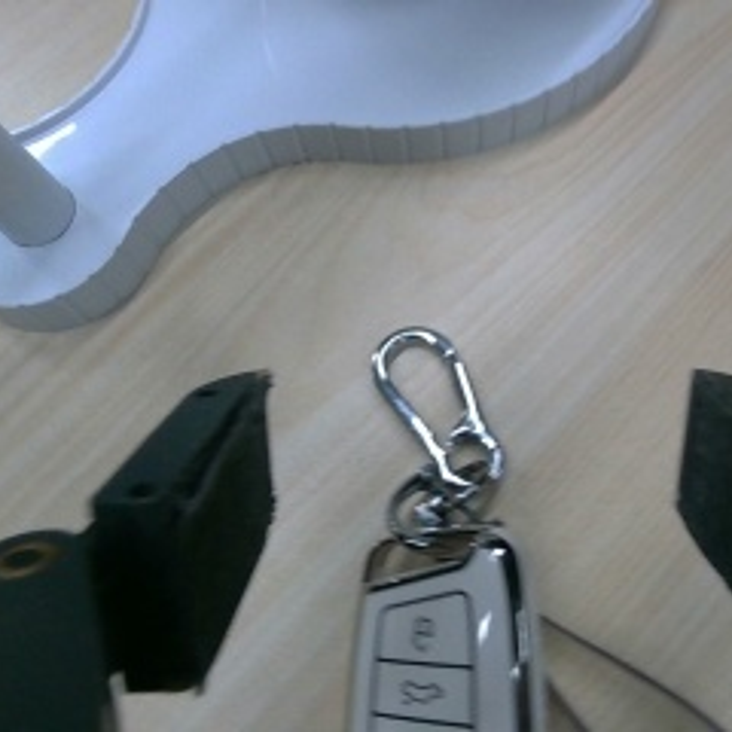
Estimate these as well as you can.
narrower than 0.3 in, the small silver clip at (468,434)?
Nope
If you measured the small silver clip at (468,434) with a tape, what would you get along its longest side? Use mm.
Approx. 46 mm
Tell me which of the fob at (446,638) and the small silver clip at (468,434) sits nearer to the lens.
The fob
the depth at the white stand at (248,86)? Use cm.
Approx. 18.9 cm
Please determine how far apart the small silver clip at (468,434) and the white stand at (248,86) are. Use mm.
Approx. 117 mm
